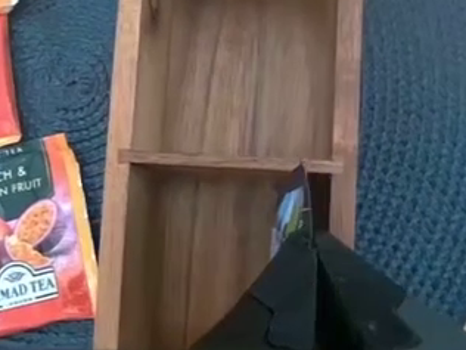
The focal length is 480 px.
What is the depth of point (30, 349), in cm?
19.4
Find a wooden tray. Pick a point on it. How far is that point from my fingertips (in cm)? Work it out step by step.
Where the fingertips would meet: pixel (308, 266), depth ≈ 10.9 cm
Wooden tray: pixel (238, 68), depth ≈ 19.6 cm
Ahead = object depth - fingertip depth = 19.6 - 10.9 = 8.7 cm
Right of the fingertips ≈ -2.0 cm
Down from the fingertips ≈ -6.5 cm
Distance = √(ahead² + right² + down²) = √(8.7² + (-2.0)² + (-6.5)²) = 11.0 cm
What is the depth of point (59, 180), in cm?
19.8
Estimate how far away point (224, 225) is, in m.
0.193
